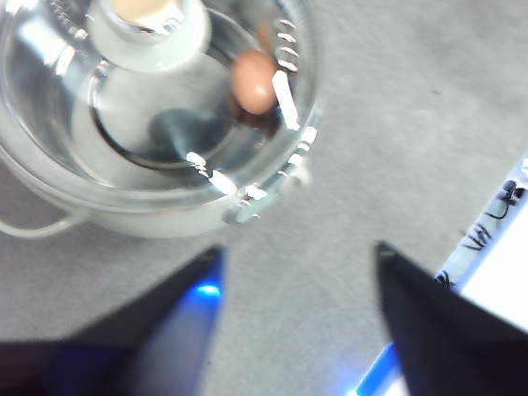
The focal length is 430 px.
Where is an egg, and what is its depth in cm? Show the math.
Location: (255, 68)
Edge pixels: (252, 113), (254, 49)
Apparent size = sqrt((254 - 252)^2 + (113 - 49)^2) = 64 px
Physical size: about 5.8 cm
Depth = focal length * physical size / apparent size = 430 * 5.8 / 64 = 39.0 cm
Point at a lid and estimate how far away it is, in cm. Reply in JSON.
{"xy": [154, 66], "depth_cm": 26.7}
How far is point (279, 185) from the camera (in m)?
0.325
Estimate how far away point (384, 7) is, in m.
0.509
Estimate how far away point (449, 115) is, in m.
0.490
